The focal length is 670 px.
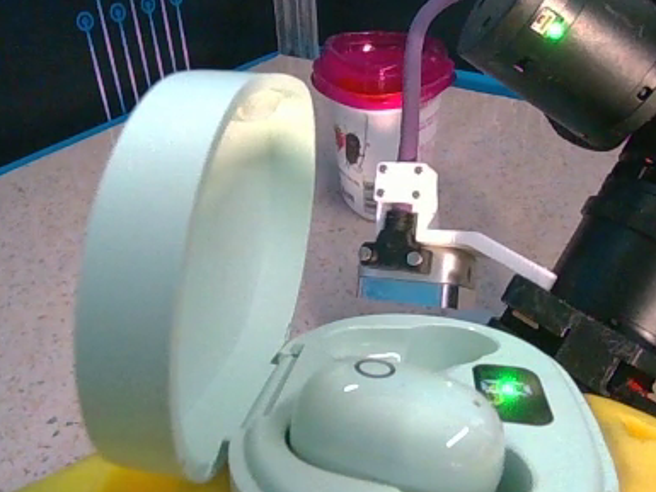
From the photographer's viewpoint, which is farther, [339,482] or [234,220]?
[234,220]

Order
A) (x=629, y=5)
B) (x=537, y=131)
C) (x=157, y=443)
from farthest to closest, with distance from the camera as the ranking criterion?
(x=537, y=131)
(x=629, y=5)
(x=157, y=443)

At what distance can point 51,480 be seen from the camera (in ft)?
0.236

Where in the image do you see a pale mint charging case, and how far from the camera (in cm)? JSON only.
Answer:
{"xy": [585, 475], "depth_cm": 6.1}

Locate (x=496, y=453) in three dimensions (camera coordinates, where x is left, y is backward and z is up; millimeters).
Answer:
(-16, -61, -19)

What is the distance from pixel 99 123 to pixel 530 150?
41.0 cm

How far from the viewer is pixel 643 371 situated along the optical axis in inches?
7.16

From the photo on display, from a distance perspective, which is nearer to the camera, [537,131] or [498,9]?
[498,9]

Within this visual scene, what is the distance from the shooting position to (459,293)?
0.240 m

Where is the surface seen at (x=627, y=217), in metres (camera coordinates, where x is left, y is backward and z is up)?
(-0.098, -0.206, 0.009)

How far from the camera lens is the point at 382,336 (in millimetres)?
95

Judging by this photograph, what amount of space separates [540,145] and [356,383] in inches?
20.88

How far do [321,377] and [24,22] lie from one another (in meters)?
0.603

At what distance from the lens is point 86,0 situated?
2.015ft

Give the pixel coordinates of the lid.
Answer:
(191, 268)

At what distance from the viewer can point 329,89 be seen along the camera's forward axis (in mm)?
413

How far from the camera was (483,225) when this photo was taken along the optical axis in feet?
1.476

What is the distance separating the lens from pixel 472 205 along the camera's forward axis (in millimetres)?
475

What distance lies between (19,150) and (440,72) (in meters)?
0.389
